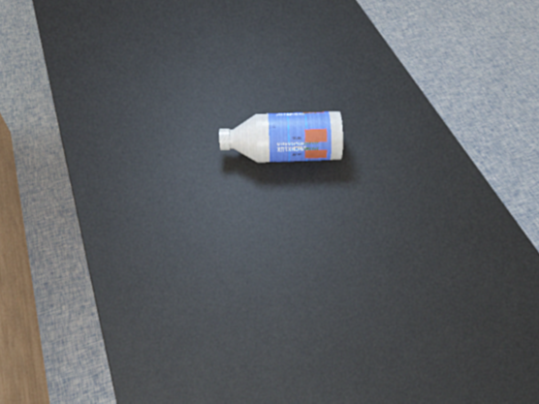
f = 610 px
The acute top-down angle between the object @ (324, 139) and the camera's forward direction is 90°.
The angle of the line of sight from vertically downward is 35°.
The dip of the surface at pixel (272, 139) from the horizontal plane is 44°.
